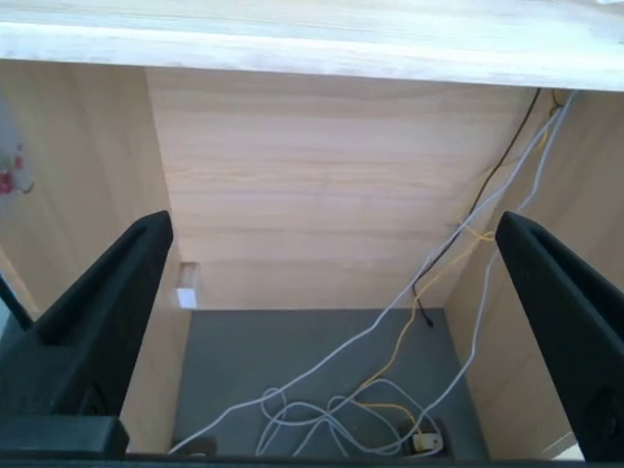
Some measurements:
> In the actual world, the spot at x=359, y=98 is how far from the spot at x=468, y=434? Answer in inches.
33.1 inches.
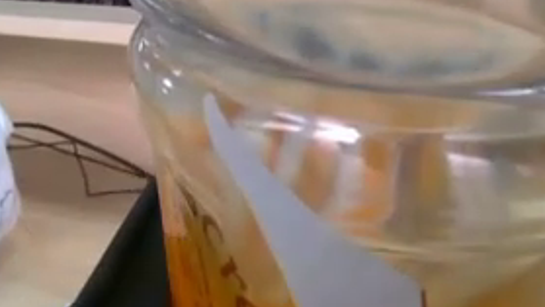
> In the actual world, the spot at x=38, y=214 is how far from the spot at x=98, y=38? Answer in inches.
7.0 inches.
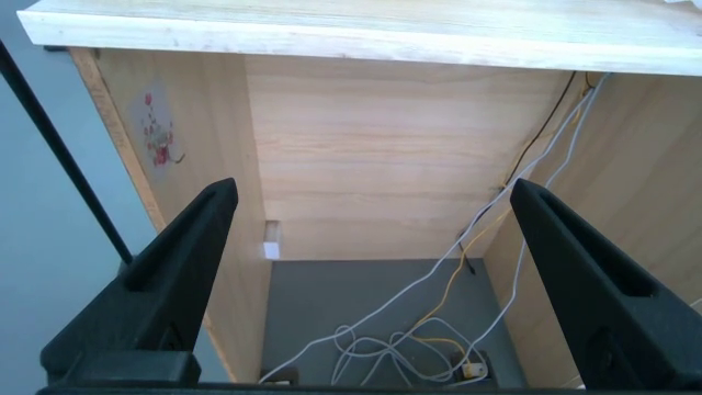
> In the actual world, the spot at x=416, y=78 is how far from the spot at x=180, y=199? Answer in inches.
23.0 inches.
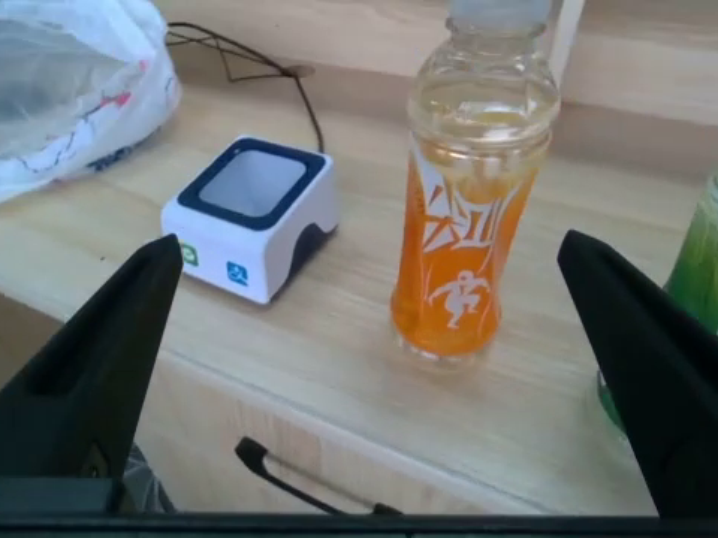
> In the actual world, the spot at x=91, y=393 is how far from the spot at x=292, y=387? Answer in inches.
10.1 inches.
